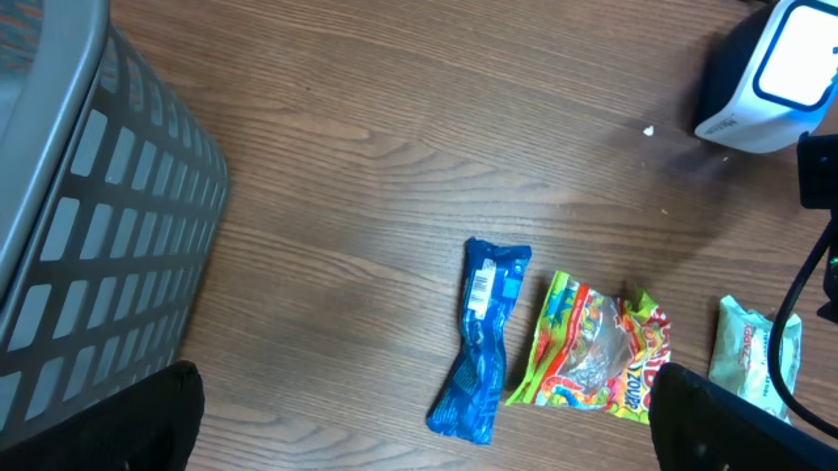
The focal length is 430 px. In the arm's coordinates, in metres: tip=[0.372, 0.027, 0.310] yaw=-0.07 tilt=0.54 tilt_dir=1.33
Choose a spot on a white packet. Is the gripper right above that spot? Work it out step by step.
White packet: at (743, 332)
Spot straight below the gripper: (384, 294)
Offset right in the picture: about 0.342 m
Offset up in the picture: about -0.032 m
Picture right, in the arm's axes = (cos(yaw), sin(yaw)) = (cos(-0.07), sin(-0.07)) = (0.998, -0.070)
Picture up, in the arm's axes = (-sin(yaw), cos(yaw)) = (0.070, 0.998)
Move = offset right * picture right + offset up * picture up = 0.342 * (0.998, -0.070) + (-0.032) * (0.070, 0.998) = (0.339, -0.056) m
Target = tip + move = (0.372, 0.027) + (0.339, -0.056) = (0.711, -0.029) m
Length of the move = sqrt(0.339^2 + (-0.056)^2) = 0.344 m
Lined up (within 0.02 m)? 0.344 >= 0.02, so no
